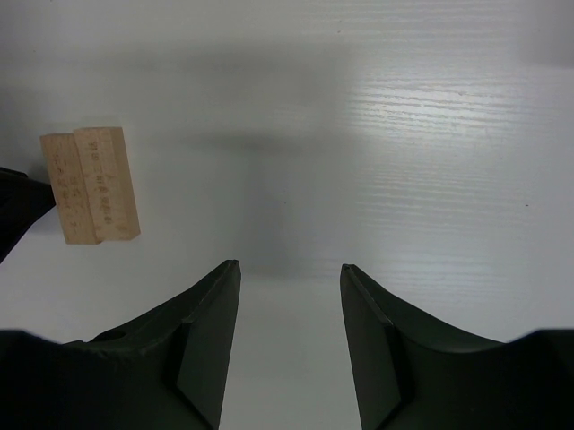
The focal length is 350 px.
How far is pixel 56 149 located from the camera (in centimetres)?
22.2

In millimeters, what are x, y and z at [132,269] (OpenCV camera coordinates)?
(-119, 37, 260)

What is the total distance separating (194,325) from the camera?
81mm

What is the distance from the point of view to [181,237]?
0.247 m

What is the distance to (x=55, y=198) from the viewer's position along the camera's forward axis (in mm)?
233

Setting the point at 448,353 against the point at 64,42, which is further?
the point at 64,42

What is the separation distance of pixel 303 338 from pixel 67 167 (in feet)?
0.655

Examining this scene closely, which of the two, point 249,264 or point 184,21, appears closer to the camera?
point 184,21

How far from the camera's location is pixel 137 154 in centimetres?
23.1

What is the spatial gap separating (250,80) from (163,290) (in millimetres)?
163

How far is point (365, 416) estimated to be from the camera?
97 mm

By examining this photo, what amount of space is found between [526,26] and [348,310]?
18.3cm

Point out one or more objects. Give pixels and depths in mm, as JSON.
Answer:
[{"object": "planks", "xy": [90, 183], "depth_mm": 227}]

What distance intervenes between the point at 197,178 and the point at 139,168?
0.040 metres

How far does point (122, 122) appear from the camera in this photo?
225 mm

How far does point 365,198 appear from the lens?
0.225m

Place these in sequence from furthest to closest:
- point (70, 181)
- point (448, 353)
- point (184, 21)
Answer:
point (70, 181) > point (184, 21) > point (448, 353)

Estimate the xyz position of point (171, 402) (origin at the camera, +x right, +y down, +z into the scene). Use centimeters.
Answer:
(-2.3, 3.5, 6.7)
